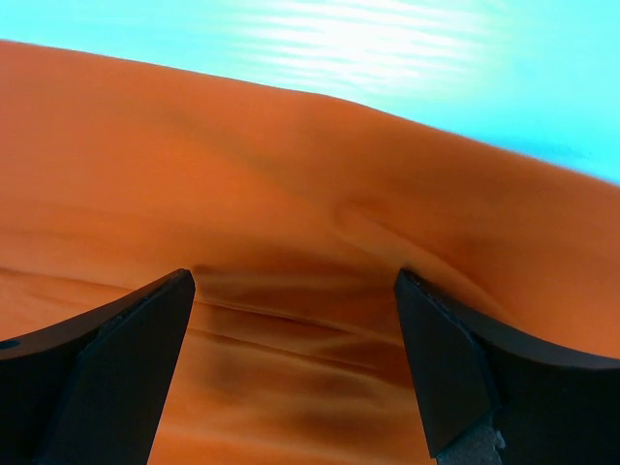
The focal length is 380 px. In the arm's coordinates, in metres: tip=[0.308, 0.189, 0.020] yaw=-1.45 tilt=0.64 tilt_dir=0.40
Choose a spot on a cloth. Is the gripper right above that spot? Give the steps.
Cloth: at (292, 330)
Spot straight below the gripper: (298, 274)
Error right in the image ~ -0.002 m
Error up in the image ~ -0.027 m
Image right, in the arm's axes = (cos(yaw), sin(yaw)) = (cos(-1.45), sin(-1.45)) = (0.121, -0.993)
Image up, in the arm's axes = (-sin(yaw), cos(yaw)) = (0.993, 0.121)
Move = error right * image right + error up * image up = -0.002 * (0.121, -0.993) + (-0.027) * (0.993, 0.121) = (-0.027, -0.001) m
New position = tip + move = (0.308, 0.189) + (-0.027, -0.001) = (0.281, 0.188) m
Distance to move = sqrt((-0.027)**2 + (-0.001)**2) = 0.027 m
Lined up (within 0.02 m)? 0.027 >= 0.02, so no
